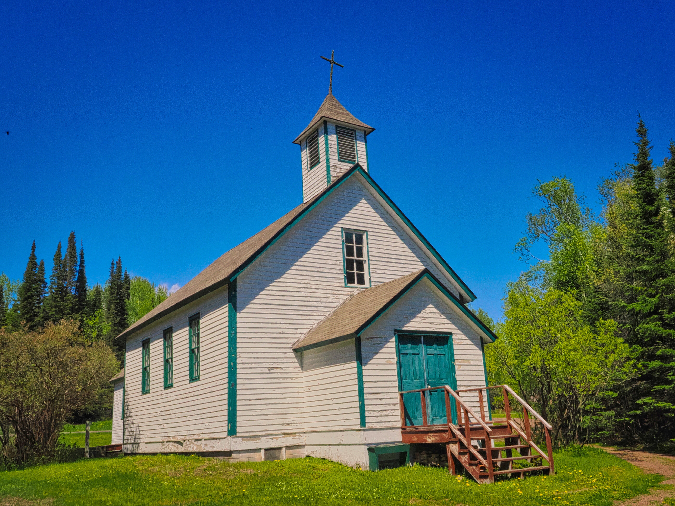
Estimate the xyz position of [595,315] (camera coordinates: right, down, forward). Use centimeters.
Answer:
(1228, 300, 2669)

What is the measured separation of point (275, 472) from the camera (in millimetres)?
12562

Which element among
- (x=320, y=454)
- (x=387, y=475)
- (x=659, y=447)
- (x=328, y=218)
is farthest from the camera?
(x=659, y=447)

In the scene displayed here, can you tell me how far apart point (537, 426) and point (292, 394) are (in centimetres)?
1006

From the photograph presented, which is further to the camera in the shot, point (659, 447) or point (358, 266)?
point (659, 447)

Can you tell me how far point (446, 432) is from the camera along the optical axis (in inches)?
491

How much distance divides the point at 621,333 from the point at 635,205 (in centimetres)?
556

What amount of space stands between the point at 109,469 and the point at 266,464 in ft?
13.0

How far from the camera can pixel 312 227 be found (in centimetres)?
1714

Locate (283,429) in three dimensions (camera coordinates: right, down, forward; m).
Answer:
(-1.43, 4.67, 14.86)

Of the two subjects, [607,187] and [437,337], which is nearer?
[437,337]

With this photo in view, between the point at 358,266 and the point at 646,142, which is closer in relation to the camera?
the point at 358,266

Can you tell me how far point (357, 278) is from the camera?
58.3 feet

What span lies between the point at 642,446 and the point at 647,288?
6686mm

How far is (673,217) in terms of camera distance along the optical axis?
24.4 meters

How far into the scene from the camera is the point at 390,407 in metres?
13.7

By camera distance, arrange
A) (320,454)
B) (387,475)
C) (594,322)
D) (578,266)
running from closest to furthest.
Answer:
(387,475) < (320,454) < (594,322) < (578,266)

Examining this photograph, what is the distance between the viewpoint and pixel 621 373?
21.4m

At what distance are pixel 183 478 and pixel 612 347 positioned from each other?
49.3ft

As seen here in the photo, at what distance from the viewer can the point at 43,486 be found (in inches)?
463

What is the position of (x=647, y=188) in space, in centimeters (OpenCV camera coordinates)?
(1220, -254, 2205)

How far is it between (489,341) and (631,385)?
10317 mm

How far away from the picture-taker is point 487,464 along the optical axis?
11.4 meters
